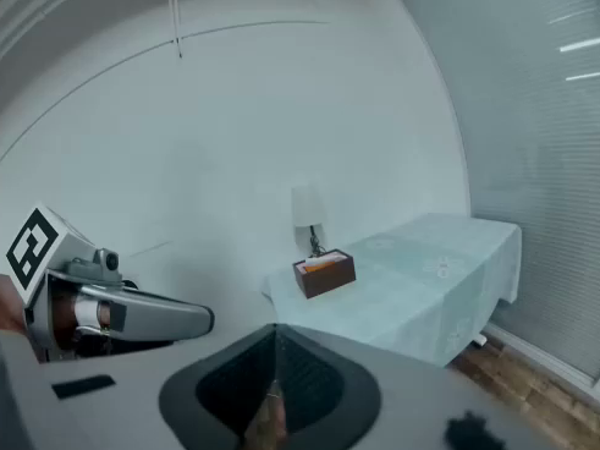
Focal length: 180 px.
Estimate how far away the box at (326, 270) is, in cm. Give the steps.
Physical span ~ 20.5 cm
Endpoints: (298, 282), (352, 260)
Span in the image = sqrt((352 - 298)**2 + (282 - 260)**2) = 58 px
Distance = focal length * physical span / span in the image = 180 * 20.5 / 58 = 63.6 cm
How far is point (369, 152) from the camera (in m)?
0.964
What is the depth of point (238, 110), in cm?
80.8
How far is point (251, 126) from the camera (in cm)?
82.9
